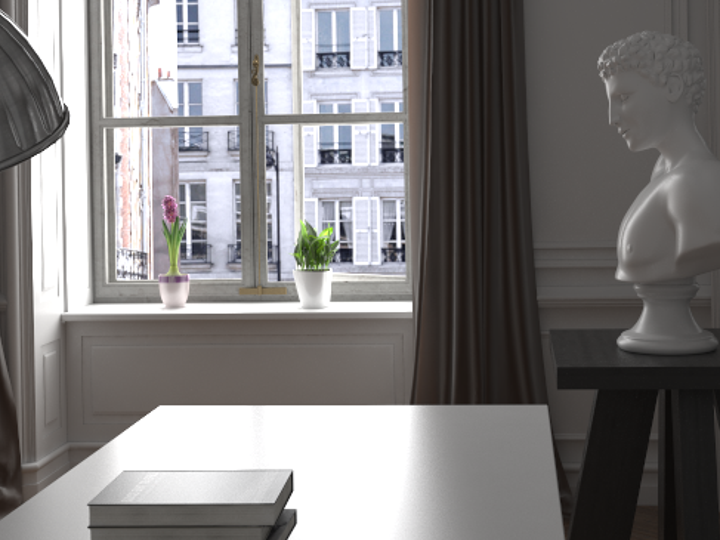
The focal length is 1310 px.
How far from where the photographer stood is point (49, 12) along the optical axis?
529 centimetres

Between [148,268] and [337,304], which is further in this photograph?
[148,268]

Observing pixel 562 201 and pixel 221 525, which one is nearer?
pixel 221 525

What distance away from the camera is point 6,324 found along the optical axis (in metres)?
5.16

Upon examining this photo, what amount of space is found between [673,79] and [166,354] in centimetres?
264

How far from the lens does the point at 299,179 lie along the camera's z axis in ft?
20.2

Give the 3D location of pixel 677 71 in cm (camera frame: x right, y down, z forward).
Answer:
(90, -56, 365)

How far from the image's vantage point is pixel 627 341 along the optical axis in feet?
12.3

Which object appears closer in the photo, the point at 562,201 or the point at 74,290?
the point at 562,201

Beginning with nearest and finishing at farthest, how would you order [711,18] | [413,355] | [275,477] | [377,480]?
[275,477] < [377,480] < [711,18] < [413,355]

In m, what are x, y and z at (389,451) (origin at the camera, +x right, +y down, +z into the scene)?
(0.06, 0.35, 2.57)

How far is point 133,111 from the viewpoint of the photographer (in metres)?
8.52

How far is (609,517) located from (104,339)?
97.5 inches

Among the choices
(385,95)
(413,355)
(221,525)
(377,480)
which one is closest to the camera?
(221,525)

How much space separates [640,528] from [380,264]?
4147mm

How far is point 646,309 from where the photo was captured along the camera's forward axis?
148 inches

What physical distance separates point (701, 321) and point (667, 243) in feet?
4.51

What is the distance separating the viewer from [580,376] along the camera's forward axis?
350 centimetres

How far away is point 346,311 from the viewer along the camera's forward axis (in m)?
5.33

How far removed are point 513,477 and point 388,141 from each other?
20.5ft

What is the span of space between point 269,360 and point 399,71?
3.49 metres

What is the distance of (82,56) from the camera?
565 centimetres

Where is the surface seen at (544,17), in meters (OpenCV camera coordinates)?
(0.70, -0.95, 4.84)
